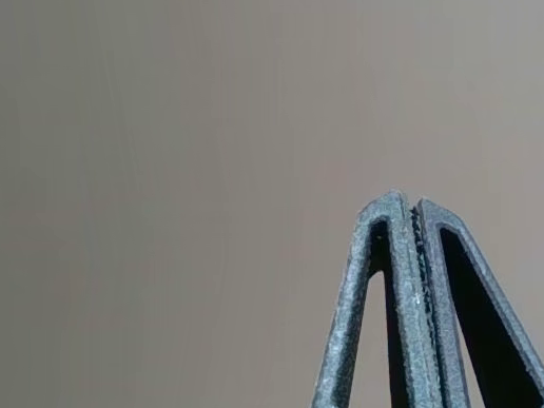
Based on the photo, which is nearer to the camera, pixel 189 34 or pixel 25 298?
pixel 189 34

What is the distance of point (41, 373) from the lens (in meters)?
0.518

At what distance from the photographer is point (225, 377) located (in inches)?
19.81

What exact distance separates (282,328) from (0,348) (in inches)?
8.09

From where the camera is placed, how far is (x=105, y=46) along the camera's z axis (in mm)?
398

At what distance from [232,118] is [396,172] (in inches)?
4.05

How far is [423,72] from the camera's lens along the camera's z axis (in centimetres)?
38.3

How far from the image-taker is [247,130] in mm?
411

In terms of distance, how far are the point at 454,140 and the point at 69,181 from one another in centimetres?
23.7

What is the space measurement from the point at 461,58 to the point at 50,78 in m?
0.233

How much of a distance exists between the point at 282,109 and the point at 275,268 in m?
0.110

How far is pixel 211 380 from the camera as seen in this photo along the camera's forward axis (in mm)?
504

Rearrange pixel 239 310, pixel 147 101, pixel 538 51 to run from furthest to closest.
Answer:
pixel 239 310 → pixel 147 101 → pixel 538 51

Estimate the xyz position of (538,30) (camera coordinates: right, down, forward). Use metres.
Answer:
(0.145, -0.095, 0.365)

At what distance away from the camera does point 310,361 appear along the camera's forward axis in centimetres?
48.9

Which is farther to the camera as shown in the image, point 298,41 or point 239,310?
point 239,310

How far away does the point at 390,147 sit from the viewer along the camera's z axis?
0.406 m

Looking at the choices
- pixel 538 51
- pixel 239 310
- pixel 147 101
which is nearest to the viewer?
pixel 538 51

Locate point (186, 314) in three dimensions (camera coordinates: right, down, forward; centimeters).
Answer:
(-5.8, 7.7, 47.9)

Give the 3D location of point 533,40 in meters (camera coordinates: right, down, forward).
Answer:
(0.144, -0.090, 0.368)

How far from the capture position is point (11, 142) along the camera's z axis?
1.419 feet

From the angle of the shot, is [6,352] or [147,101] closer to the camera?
[147,101]

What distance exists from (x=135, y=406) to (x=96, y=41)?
27.4 centimetres
